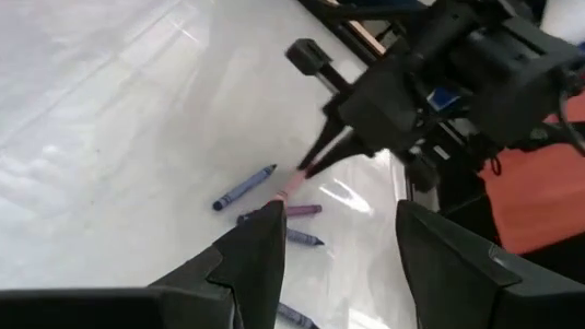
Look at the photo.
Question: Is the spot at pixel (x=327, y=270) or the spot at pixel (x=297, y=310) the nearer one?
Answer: the spot at pixel (x=297, y=310)

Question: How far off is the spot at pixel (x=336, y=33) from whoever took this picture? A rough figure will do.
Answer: 75 cm

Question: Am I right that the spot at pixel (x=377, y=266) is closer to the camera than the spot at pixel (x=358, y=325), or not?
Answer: nope

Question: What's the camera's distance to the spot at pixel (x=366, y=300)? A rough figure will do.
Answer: 38 cm

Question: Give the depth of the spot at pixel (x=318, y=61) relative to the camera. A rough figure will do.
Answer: 34 cm

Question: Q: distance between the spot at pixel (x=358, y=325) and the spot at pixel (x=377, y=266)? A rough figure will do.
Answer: 8 cm

